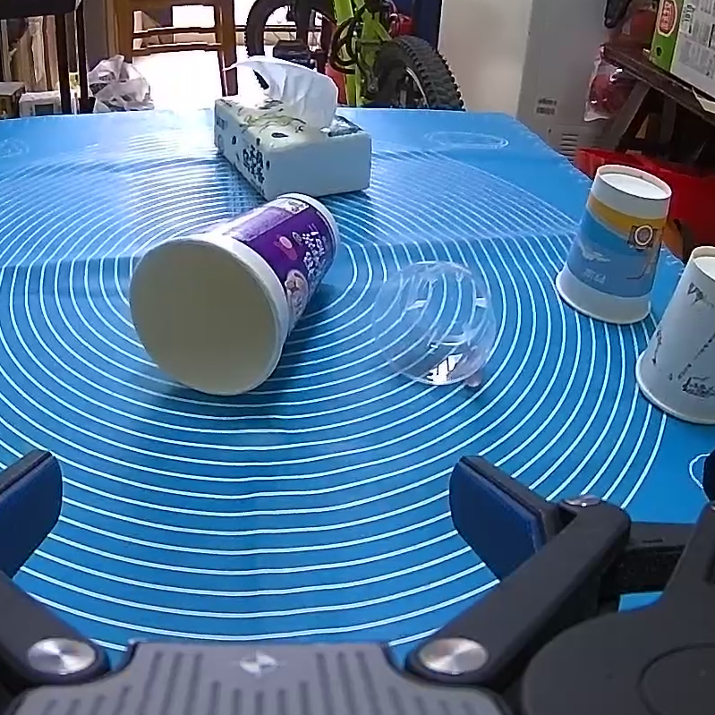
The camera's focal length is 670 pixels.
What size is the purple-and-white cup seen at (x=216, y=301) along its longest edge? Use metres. ~0.108 metres
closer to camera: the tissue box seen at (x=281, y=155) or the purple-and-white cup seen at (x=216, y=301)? The purple-and-white cup
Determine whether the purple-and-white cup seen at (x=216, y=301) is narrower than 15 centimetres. Yep
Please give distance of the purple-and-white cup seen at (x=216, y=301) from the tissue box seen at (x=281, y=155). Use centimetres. ~21.7 centimetres
